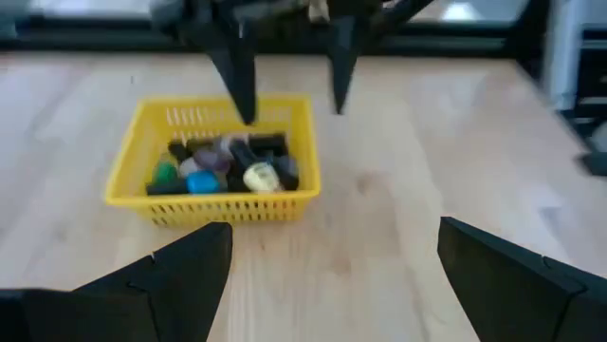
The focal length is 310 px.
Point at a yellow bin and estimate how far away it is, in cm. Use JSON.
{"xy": [128, 175], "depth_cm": 22.7}
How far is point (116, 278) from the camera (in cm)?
6.3
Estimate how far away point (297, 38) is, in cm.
40.9
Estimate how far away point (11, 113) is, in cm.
33.0
